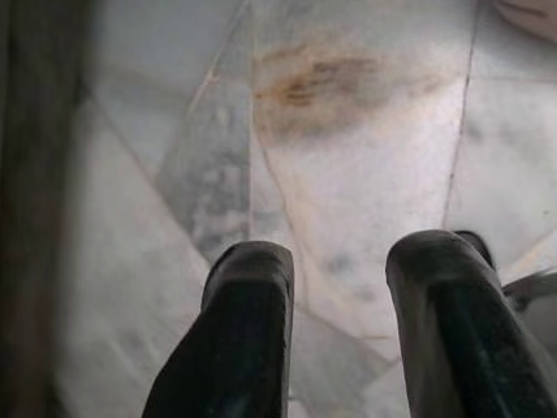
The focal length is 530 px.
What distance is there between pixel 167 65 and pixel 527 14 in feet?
1.351

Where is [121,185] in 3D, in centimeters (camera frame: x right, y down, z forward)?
(-19.5, -2.9, 67.1)

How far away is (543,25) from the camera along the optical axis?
1.721ft

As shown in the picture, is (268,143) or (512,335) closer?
(512,335)

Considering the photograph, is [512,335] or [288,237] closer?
[512,335]

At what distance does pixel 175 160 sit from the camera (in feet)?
2.163

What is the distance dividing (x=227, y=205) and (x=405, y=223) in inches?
8.42

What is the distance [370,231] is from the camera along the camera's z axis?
2.032ft

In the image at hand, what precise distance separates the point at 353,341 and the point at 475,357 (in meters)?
0.577

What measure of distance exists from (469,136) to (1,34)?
0.475m

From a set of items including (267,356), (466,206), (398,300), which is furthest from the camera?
(466,206)

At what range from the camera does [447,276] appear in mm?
71

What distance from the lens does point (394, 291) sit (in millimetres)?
97

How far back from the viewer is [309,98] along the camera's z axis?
0.636m

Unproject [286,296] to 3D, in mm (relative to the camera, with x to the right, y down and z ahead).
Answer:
(1, 12, 75)

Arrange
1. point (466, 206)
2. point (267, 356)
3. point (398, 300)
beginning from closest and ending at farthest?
point (267, 356), point (398, 300), point (466, 206)

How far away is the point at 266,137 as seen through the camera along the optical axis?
643mm

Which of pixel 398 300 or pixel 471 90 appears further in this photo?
pixel 471 90

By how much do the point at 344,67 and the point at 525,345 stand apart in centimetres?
59.8

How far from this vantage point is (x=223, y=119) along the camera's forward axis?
2.131 ft

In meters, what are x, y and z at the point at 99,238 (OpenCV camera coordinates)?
(-0.225, 0.038, 0.676)

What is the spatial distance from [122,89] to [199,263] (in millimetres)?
237

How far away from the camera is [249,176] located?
25.29 inches
